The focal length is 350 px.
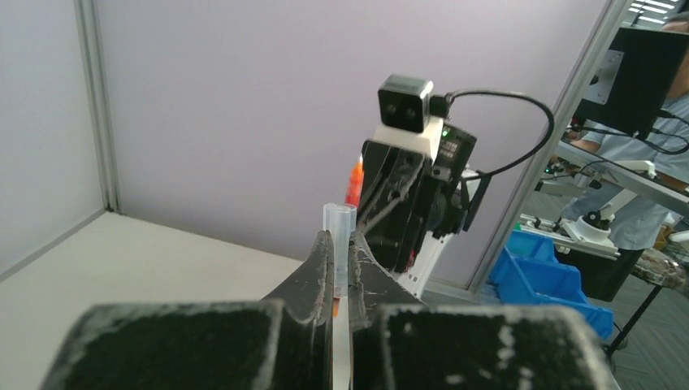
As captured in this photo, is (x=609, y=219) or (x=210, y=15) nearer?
(x=210, y=15)

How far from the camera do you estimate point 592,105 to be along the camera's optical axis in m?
0.829

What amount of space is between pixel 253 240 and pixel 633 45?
1.014 metres

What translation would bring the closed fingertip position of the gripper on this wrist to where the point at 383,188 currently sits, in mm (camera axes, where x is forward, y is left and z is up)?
(128, -31, 24)

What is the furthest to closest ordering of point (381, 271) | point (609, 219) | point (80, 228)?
point (609, 219)
point (80, 228)
point (381, 271)

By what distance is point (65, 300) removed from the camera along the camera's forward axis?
676 mm

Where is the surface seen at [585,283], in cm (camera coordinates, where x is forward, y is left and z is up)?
(139.6, -96.5, -35.1)

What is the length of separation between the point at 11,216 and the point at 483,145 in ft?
3.294

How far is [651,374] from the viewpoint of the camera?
1854 mm

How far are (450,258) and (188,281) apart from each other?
0.649 m

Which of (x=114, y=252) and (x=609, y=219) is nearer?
(x=114, y=252)

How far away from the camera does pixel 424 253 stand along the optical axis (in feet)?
2.059

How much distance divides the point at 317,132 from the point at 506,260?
604mm

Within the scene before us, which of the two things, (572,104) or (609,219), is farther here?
(609,219)

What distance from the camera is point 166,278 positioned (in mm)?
774

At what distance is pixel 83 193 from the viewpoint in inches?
34.16

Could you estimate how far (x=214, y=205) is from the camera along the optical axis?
3.080 ft

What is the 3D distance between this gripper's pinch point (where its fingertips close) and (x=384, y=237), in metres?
0.136

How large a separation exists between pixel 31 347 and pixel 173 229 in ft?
1.266

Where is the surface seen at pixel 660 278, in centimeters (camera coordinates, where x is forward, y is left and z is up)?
(157.3, -143.2, -37.3)

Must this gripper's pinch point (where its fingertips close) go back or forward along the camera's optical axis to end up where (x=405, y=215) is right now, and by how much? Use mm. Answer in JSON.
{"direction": "forward", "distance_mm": 131}

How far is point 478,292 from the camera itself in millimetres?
946

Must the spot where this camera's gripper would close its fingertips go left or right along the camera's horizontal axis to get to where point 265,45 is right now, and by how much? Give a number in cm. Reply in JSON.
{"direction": "left", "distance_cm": 17.3}

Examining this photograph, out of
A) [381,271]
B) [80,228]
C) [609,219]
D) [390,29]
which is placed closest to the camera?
[381,271]

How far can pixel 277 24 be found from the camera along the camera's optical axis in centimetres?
72.8

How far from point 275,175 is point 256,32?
0.330 m

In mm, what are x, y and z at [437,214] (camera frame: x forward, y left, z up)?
(364, -95, -19)
